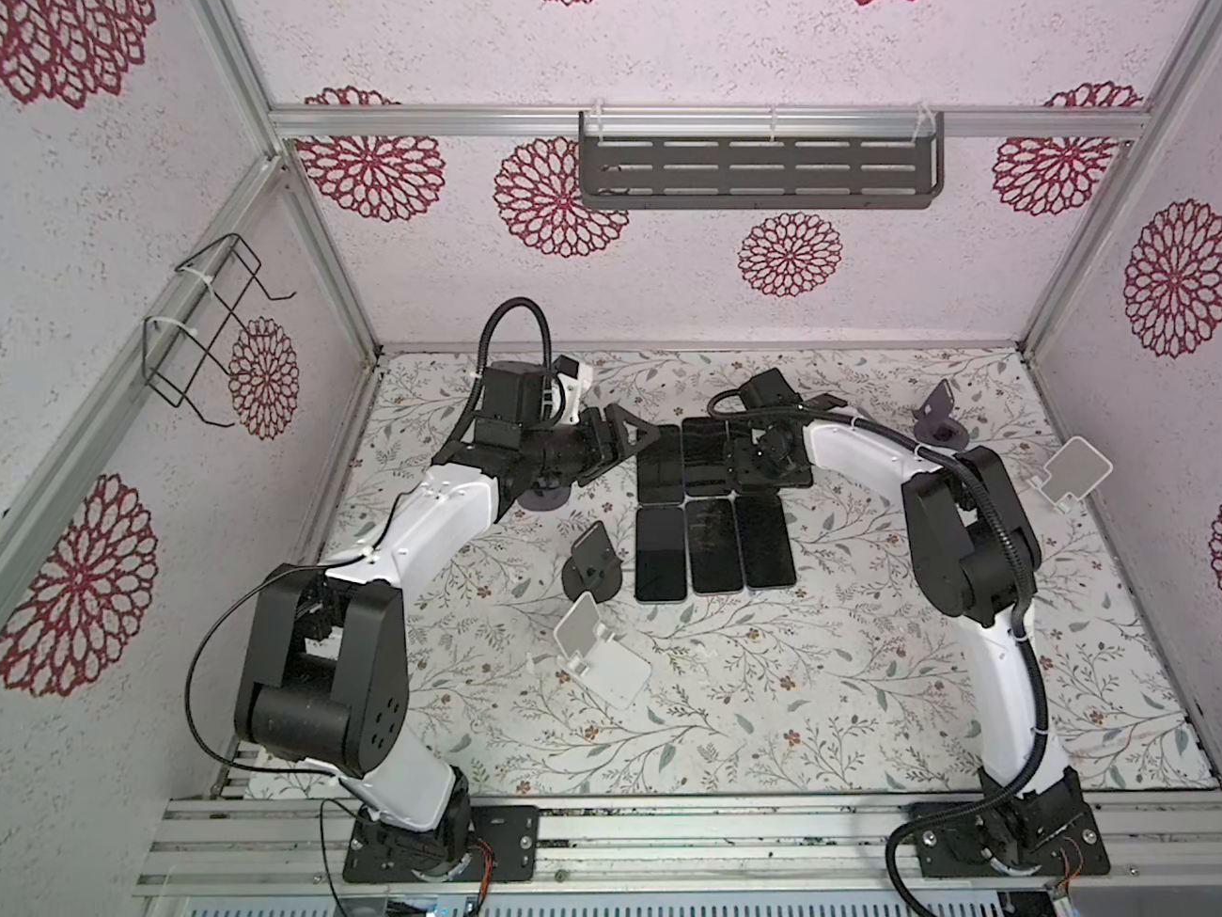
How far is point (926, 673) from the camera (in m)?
0.88
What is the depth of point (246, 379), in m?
0.93
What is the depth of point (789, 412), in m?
0.80
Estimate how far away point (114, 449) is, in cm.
67.0
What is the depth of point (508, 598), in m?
0.94
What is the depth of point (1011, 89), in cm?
93.7
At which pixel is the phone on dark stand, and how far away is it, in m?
(660, 528), 1.001 m
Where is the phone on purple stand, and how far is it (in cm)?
(659, 473), 108.0 cm
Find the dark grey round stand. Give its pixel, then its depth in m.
(595, 567), 0.910 m
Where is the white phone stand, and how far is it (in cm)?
(618, 672), 87.4 cm
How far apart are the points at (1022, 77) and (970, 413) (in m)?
0.50
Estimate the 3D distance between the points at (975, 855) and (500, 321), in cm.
75.2
